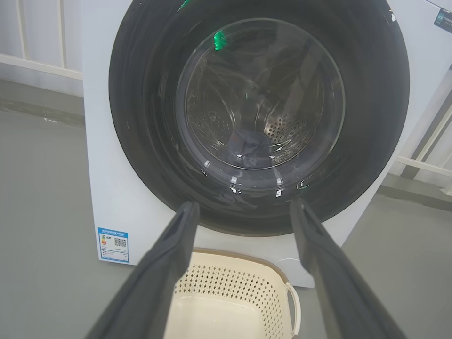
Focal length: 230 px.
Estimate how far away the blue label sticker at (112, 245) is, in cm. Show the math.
Physical size ≈ 6.8 cm
Opposite edges: (99, 245), (128, 245)
Apparent size = 128 − 99 = 29 px
Distance = focal length × physical size ÷ apparent size = 230 × 6.8 ÷ 29 = 53.9 cm
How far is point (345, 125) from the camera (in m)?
0.398
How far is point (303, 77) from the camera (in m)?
0.397
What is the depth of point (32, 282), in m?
0.469
